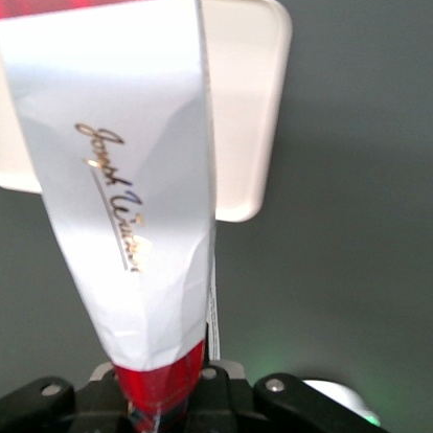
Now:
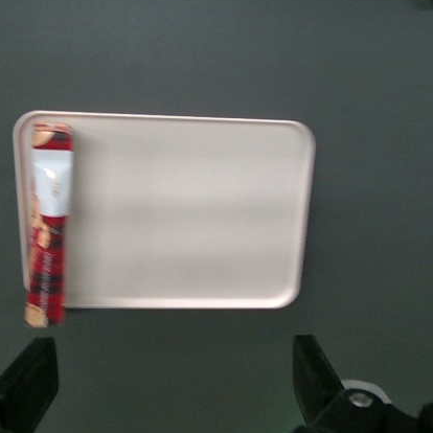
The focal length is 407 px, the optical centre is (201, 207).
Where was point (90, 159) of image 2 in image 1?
hidden
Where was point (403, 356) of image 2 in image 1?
[336, 292]
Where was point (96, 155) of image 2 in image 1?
hidden
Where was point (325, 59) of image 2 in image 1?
out of view
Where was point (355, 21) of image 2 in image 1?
out of view
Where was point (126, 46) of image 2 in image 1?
out of view
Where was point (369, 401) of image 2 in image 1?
on the gripper
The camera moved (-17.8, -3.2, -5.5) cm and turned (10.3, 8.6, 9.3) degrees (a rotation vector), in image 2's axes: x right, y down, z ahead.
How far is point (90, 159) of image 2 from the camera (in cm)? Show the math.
In image 1: hidden, so can't triangulate
Depth ~ 52.0 cm
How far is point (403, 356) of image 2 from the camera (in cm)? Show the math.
In image 1: (336, 292)
Lens distortion: small
Without the rotation = (336, 292) rotated by (-10.3, -8.6, -9.3) degrees = (294, 348)
Disparity in x = 294 - 403 = -109 px
Pixels from centre = 294 - 201 = 93 px
Depth = (focal length * move right - pixels from centre * move ahead) / disparity = (407 * (-17.8) - 93 * (-5.5)) / (-109) = (-7244.6 - (-511.5)) / (-109) = -6733.1 / (-109) = 61.8 cm
